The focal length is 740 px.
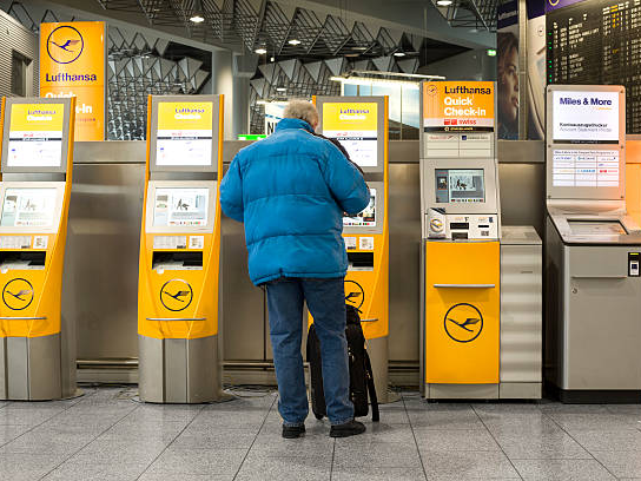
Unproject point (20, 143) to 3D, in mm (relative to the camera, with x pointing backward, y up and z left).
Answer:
(-4612, 601, 1855)

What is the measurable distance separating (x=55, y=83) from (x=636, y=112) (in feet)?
17.2

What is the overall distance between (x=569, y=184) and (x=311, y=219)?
80.4 inches

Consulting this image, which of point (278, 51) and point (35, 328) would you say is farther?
point (278, 51)

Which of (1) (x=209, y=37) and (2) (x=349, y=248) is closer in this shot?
(2) (x=349, y=248)

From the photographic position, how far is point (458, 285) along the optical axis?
4371mm

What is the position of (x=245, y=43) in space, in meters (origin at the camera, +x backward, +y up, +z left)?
(-14.20, 3.77, 1.43)

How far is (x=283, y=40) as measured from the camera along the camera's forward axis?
14.4 meters

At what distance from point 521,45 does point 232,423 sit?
4.00 m

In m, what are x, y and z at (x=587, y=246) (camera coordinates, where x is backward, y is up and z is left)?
(-4.33, -0.04, -1.56)

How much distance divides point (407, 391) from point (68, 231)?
2381mm

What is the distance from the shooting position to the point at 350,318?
12.6ft

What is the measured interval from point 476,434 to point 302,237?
1.31 m

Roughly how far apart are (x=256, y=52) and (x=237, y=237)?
10.3 m

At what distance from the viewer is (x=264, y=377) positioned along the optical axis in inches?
198

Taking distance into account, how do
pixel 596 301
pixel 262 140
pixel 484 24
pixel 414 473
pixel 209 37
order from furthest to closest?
pixel 209 37, pixel 484 24, pixel 596 301, pixel 262 140, pixel 414 473

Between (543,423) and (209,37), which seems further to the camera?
(209,37)

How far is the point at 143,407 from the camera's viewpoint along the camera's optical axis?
430cm

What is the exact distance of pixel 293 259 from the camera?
3329 millimetres

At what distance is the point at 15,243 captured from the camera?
4486 millimetres

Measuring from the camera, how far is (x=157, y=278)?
437 cm

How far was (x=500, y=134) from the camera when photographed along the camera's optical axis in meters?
7.94

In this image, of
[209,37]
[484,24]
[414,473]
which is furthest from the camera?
[209,37]
